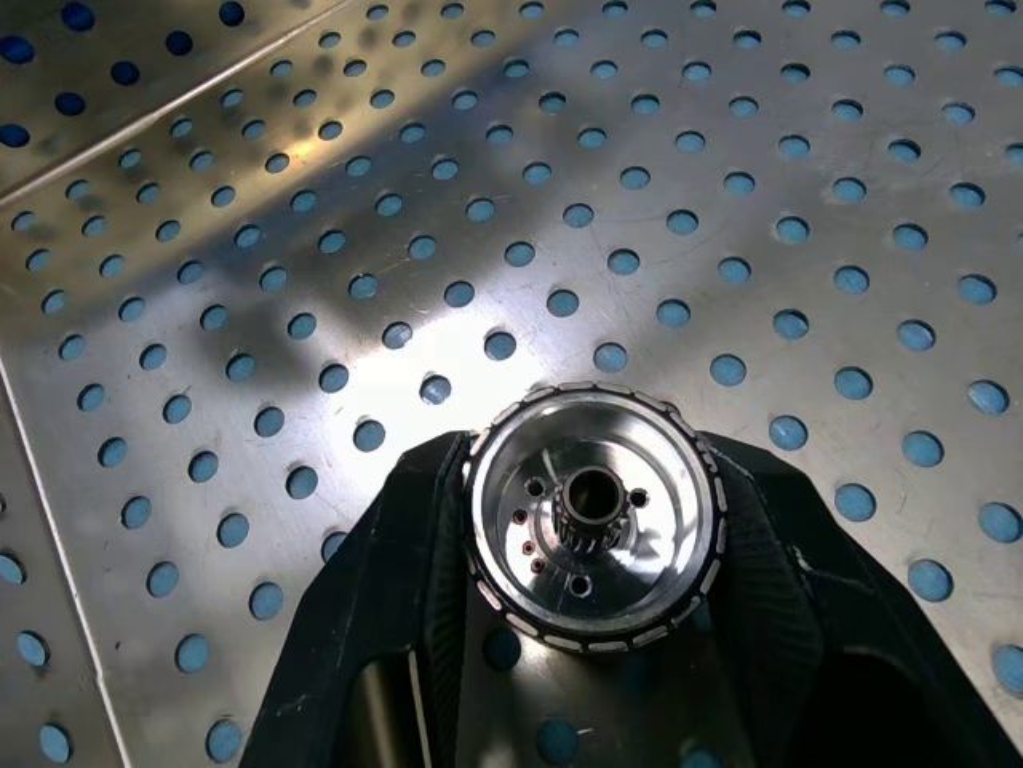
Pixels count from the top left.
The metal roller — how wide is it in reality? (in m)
roughly 0.033 metres
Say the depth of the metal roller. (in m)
roughly 0.089 metres
